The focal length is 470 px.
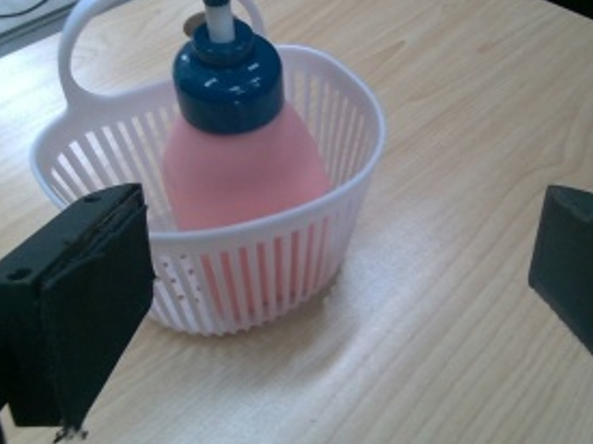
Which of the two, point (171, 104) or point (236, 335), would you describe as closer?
point (171, 104)

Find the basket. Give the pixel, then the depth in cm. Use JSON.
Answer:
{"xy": [287, 257], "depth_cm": 18.9}

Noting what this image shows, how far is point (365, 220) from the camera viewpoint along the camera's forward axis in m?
0.280

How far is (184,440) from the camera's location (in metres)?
0.212

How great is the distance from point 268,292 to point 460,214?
5.48 inches

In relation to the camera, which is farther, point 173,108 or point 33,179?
point 33,179

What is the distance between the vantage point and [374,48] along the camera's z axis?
38.2 centimetres

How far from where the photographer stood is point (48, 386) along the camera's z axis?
69 millimetres

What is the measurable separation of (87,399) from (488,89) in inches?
13.88

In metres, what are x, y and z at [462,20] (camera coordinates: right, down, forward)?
(0.147, -0.178, 0.405)

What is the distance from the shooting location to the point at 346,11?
41.4 cm

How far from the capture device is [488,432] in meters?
0.211

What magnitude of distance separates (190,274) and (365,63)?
0.842 ft

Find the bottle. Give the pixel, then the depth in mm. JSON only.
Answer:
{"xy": [240, 173], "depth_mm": 167}

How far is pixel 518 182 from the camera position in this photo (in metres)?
0.296

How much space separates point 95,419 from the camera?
21.8 centimetres

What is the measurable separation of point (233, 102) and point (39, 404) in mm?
106

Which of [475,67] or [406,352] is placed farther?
[475,67]

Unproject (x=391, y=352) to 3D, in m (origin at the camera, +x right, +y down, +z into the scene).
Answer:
(0.048, 0.065, 0.233)
